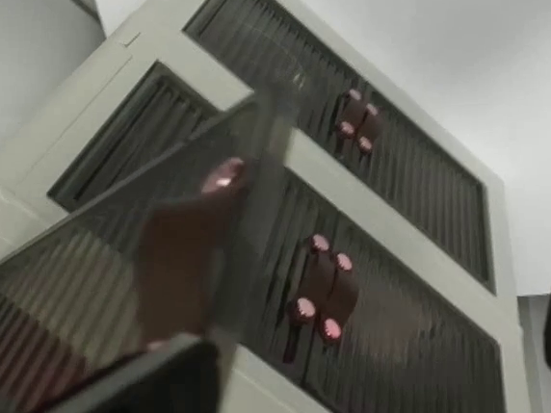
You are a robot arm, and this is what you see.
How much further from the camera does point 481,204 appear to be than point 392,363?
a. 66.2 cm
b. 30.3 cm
b
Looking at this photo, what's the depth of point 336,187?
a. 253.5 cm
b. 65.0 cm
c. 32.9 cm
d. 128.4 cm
b
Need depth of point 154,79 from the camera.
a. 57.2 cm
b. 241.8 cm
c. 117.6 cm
a
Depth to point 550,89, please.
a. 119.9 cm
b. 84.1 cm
b
